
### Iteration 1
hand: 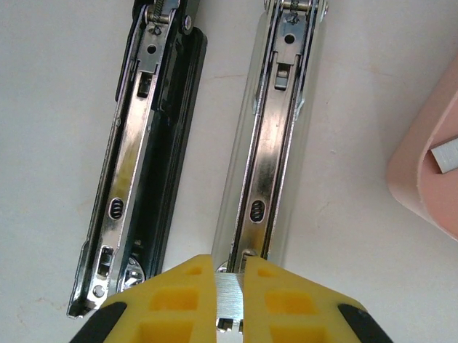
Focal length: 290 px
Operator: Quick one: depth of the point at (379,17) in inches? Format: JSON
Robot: {"answer_in": 5.3}
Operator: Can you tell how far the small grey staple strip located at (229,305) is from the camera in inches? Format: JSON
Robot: {"answer_in": 4.3}
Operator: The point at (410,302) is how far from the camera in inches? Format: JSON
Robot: {"answer_in": 5.2}
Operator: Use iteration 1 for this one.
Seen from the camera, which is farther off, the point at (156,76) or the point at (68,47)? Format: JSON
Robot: {"answer": "point at (68,47)"}

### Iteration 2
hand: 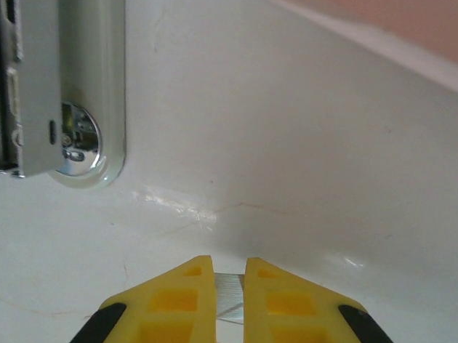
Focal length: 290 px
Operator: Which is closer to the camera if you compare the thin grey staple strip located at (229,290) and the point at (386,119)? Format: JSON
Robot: {"answer": "point at (386,119)"}

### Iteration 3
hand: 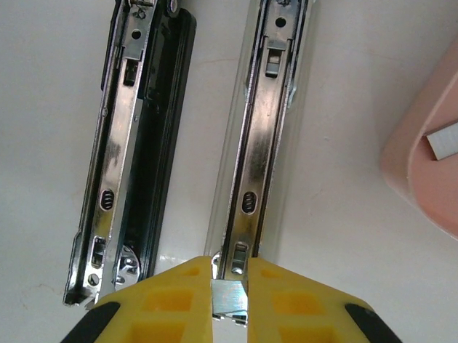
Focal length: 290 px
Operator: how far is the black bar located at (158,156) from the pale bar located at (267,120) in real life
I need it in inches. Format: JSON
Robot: {"answer_in": 2.4}
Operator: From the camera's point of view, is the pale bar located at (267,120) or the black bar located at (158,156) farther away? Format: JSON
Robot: {"answer": "black bar"}
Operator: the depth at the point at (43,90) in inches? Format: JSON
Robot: {"answer_in": 6.2}

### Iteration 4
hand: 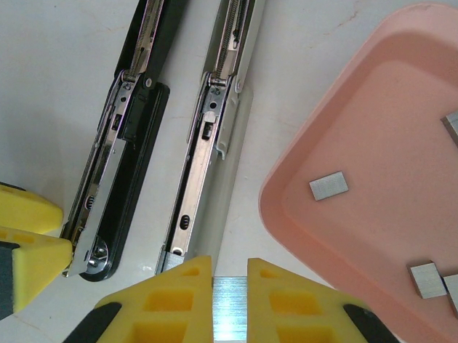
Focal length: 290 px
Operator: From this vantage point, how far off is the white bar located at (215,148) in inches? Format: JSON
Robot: {"answer_in": 6.6}
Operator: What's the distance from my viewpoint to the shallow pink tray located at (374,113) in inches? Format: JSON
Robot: {"answer_in": 6.7}
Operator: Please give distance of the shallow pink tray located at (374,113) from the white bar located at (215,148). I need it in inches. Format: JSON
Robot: {"answer_in": 3.8}
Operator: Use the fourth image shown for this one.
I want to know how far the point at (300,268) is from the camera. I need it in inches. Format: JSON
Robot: {"answer_in": 6.9}
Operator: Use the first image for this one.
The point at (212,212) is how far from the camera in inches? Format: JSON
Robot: {"answer_in": 5.8}
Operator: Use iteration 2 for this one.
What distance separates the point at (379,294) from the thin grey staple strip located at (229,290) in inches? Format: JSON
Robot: {"answer_in": 2.2}
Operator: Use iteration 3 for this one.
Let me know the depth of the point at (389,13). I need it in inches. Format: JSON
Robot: {"answer_in": 5.0}
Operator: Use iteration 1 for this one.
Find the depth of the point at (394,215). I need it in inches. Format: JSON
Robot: {"answer_in": 5.3}
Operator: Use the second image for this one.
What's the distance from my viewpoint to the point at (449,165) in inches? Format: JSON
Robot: {"answer_in": 3.5}
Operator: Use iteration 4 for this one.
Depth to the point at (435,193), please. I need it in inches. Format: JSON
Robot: {"answer_in": 6.2}
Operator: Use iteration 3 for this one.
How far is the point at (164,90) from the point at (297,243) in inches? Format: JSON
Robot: {"answer_in": 3.9}
